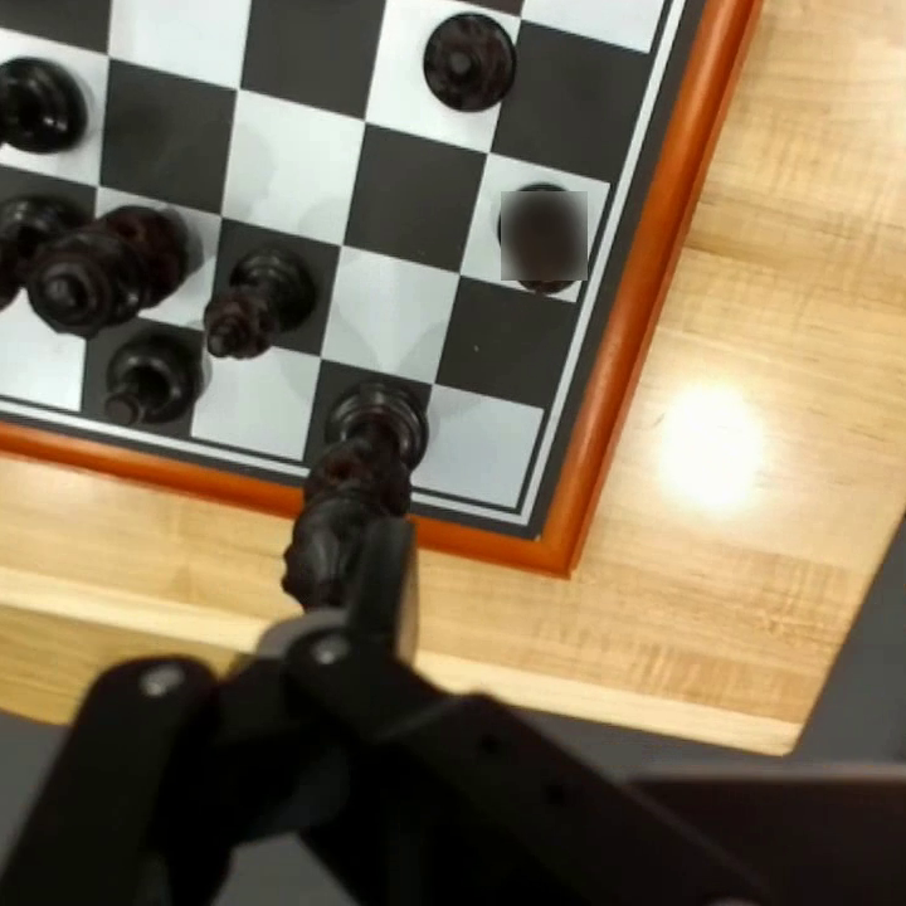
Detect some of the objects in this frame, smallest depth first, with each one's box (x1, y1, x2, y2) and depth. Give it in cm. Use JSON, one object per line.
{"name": "black chess piece", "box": [424, 14, 517, 112], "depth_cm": 22.2}
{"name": "black chess piece", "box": [26, 206, 189, 337], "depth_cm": 24.1}
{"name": "black chess piece", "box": [204, 247, 317, 360], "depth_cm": 28.6}
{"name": "black chess piece", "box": [282, 381, 429, 610], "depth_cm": 29.6}
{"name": "black chess piece", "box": [104, 333, 204, 425], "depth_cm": 30.3}

